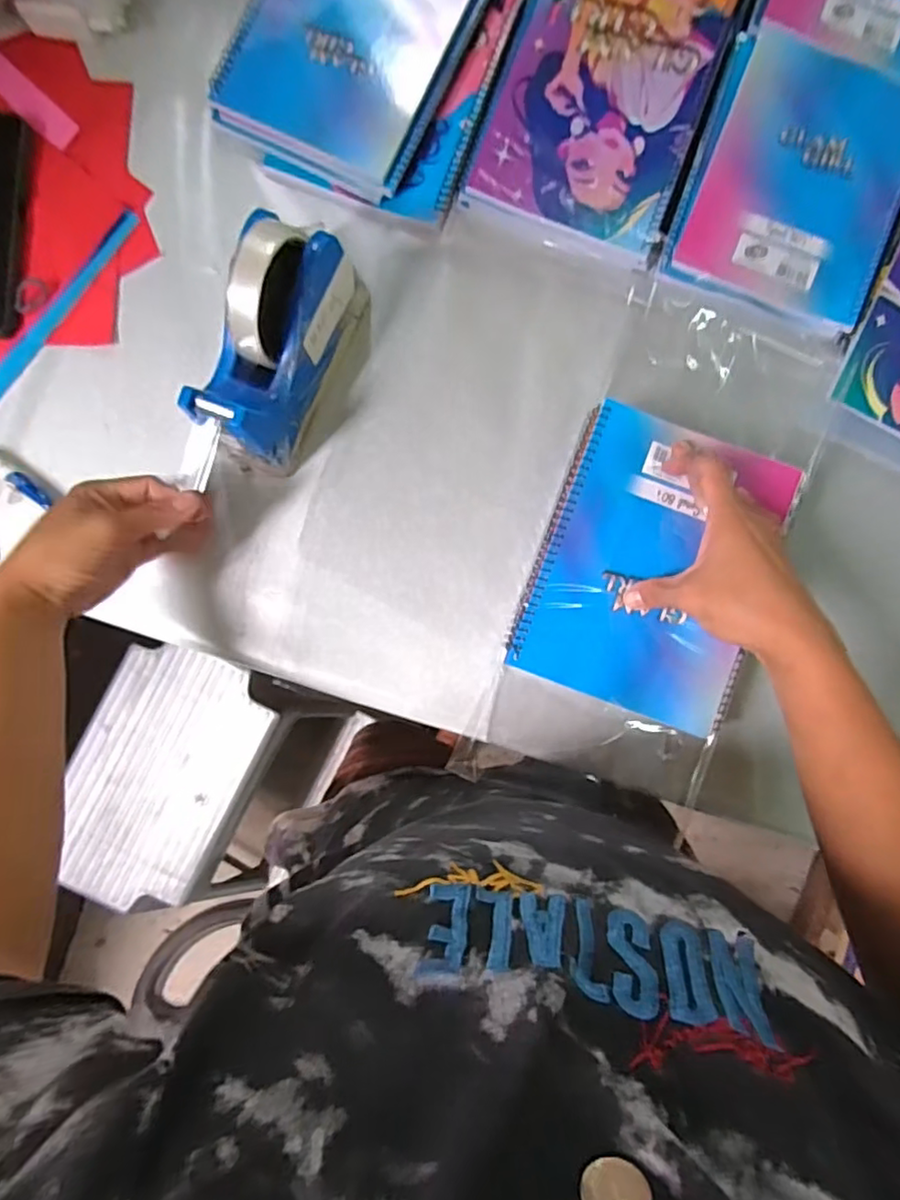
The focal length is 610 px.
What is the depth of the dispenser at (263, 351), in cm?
42.6
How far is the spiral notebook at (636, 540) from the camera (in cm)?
42.2
